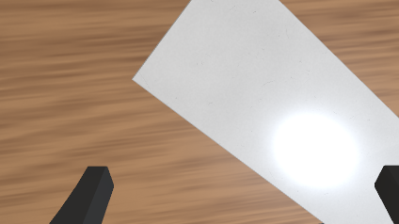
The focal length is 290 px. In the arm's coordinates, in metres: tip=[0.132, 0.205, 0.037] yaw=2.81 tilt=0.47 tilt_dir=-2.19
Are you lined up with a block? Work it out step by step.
Block: pixel (291, 110)
Where the gripper would land: (214, 125)
Error right in the image ≈ 0.021 m
Error up in the image ≈ 0.021 m
Image right, in the arm's axes = (cos(yaw), sin(yaw)) = (cos(2.81), sin(2.81)) = (-0.946, 0.326)
Image up, in the arm's axes = (-sin(yaw), cos(yaw)) = (-0.326, -0.946)
Move = error right × image right + error up × image up = 0.021 × (-0.946, 0.326) + 0.021 × (-0.326, -0.946) = (-0.027, -0.013) m
Target = tip + move = (0.132, 0.205) + (-0.027, -0.013) = (0.105, 0.192) m
Distance to move = √((-0.027)² + (-0.013)²) = 0.030 m
Lined up (within 0.02 m)? 0.030 ≥ 0.02, so no
